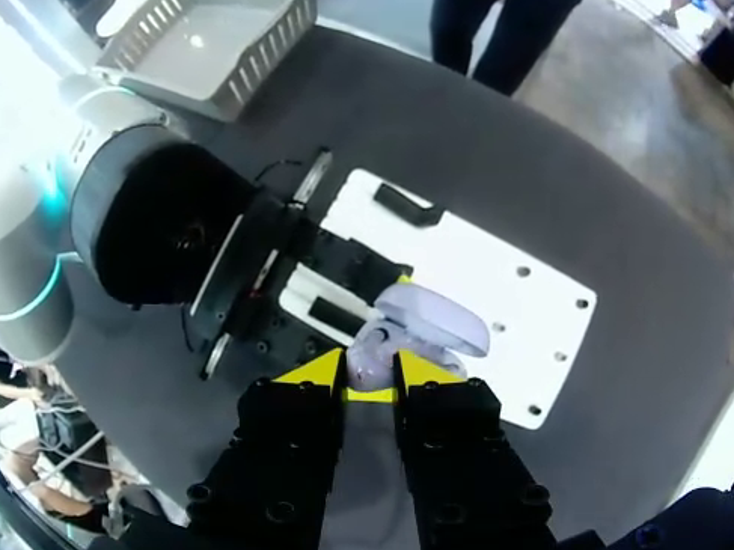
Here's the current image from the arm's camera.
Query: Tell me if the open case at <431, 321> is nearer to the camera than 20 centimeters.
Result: Yes
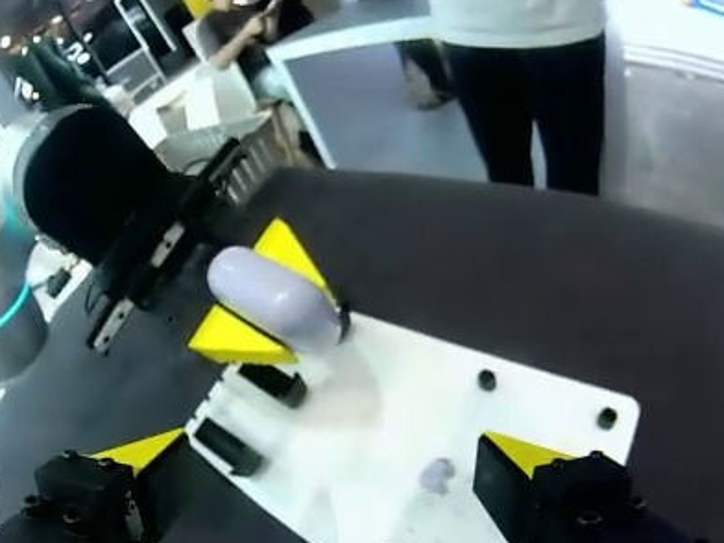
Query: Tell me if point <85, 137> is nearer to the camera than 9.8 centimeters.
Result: No
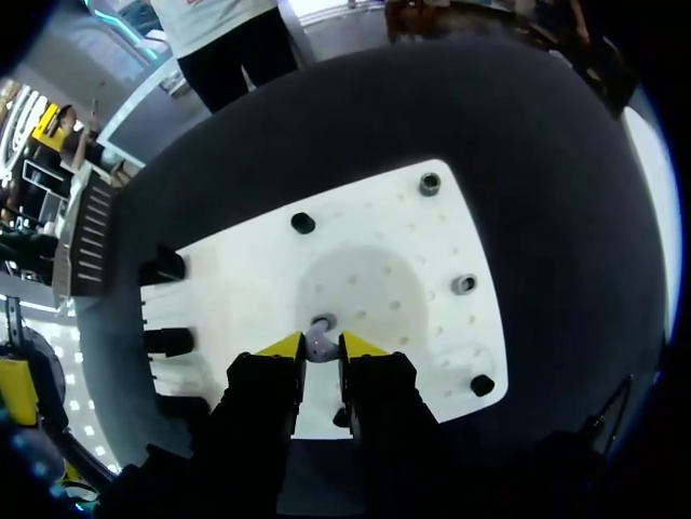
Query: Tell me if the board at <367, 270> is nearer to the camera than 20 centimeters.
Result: Yes
